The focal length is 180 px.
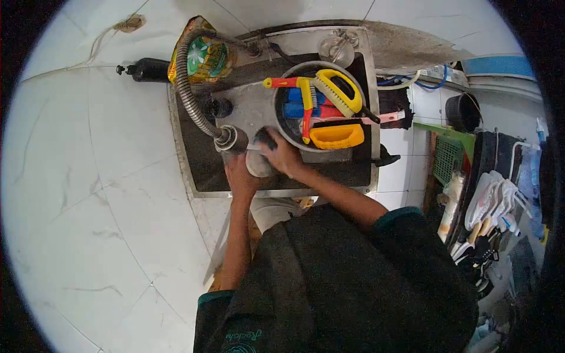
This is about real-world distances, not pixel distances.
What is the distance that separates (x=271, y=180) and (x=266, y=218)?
171 mm

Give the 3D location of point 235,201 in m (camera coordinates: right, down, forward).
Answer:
(-0.106, 0.046, 0.443)

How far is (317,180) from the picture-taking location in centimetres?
41.3

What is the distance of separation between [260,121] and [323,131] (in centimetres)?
34.3

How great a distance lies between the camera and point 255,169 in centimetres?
44.2

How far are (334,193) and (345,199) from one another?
28 millimetres

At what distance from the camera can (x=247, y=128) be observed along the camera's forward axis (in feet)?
2.176

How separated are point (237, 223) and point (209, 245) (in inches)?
14.43

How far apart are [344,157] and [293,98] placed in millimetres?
317

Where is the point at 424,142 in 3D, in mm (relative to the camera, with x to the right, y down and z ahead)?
(1055, -290, 966)

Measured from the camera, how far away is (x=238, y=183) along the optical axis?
1.427ft

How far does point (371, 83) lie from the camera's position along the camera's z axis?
0.351 meters

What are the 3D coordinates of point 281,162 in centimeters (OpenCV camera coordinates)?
(0.9, -4.8, 43.2)

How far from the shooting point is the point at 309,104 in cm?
36.7

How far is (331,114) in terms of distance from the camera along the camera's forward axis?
16.26 inches

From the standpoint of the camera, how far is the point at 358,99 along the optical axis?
11.94 inches

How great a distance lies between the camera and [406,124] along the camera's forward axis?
0.961 meters
